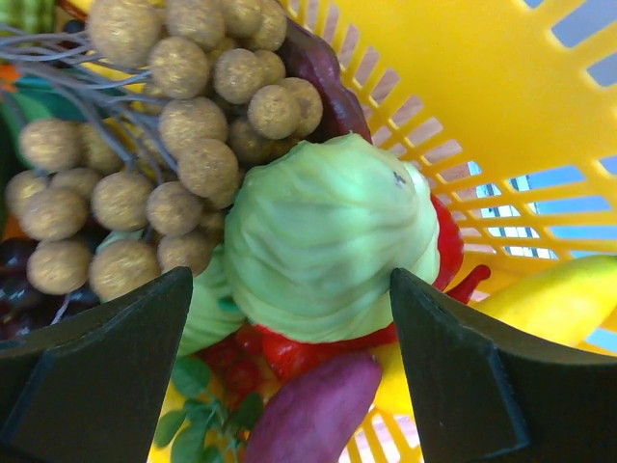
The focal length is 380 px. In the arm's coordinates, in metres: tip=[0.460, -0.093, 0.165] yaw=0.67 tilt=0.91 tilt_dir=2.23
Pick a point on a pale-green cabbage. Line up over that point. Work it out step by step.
Pale-green cabbage: pixel (326, 219)
Spot straight below the gripper: (289, 278)
Error right in the image ≈ 0.014 m
Error up in the image ≈ 0.022 m
Image right, in the arm's axes = (cos(yaw), sin(yaw)) = (cos(0.67), sin(0.67)) = (0.784, 0.621)
Image up, in the arm's axes = (-sin(yaw), cos(yaw)) = (-0.621, 0.784)
Move = error right × image right + error up × image up = 0.014 × (0.784, 0.621) + 0.022 × (-0.621, 0.784) = (-0.003, 0.026) m
Goal = tip + move = (0.460, -0.093) + (-0.003, 0.026) = (0.457, -0.067) m
Length of the move = √((-0.003)² + 0.026²) = 0.026 m
Lined up before moving (within 0.02 m)? 0.026 ≥ 0.02, so no
